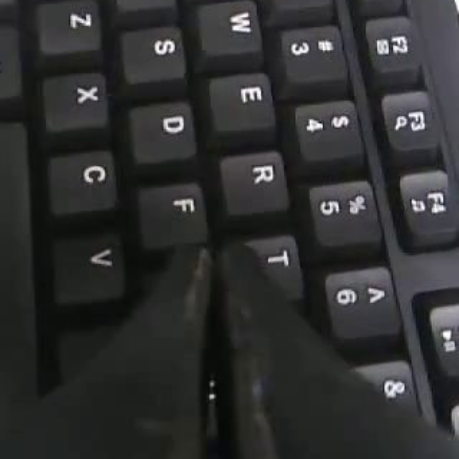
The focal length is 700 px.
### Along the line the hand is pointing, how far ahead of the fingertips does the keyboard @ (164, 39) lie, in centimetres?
Looks like 6.5 cm.

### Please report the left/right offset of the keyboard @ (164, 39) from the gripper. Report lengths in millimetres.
Just about 11 mm left.

